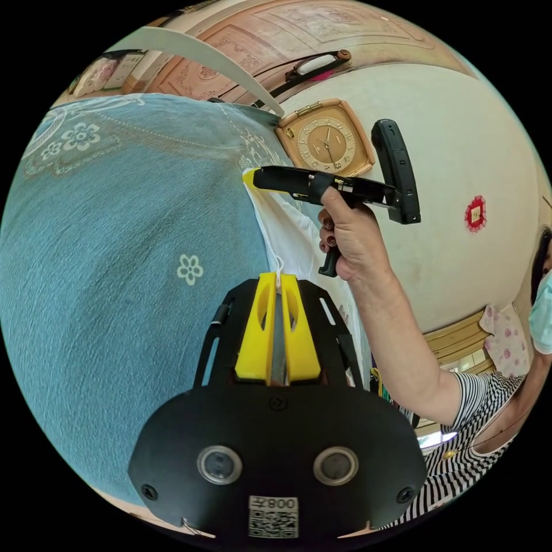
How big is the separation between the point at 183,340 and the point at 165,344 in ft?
0.07

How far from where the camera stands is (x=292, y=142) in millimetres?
797

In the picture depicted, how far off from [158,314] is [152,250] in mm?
62

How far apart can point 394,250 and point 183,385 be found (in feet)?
5.66

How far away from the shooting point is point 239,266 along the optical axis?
236 millimetres

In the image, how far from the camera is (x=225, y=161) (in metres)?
0.27

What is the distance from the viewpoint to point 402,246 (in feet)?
4.05

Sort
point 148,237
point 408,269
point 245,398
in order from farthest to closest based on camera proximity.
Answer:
point 408,269 → point 148,237 → point 245,398

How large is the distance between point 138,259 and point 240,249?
15.3cm

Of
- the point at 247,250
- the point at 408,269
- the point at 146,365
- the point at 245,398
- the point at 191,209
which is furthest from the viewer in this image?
the point at 408,269

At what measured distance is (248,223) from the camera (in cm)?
28.6

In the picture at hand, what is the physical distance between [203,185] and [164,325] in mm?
203

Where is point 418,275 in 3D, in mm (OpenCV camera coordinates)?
(1570, -55, 1390)

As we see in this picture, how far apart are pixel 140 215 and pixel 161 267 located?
61 mm

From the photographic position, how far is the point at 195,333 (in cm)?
15.1

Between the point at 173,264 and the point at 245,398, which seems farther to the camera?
the point at 173,264

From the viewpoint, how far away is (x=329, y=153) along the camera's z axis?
83.7 cm

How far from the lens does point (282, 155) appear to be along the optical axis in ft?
2.31

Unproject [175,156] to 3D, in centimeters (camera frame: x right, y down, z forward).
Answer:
(-15.0, -18.2, 16.4)

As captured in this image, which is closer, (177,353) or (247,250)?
(177,353)

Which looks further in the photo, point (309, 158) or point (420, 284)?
point (420, 284)

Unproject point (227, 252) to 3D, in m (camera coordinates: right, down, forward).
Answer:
(-0.072, -0.041, 0.223)

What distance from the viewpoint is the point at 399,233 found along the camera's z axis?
3.821 ft
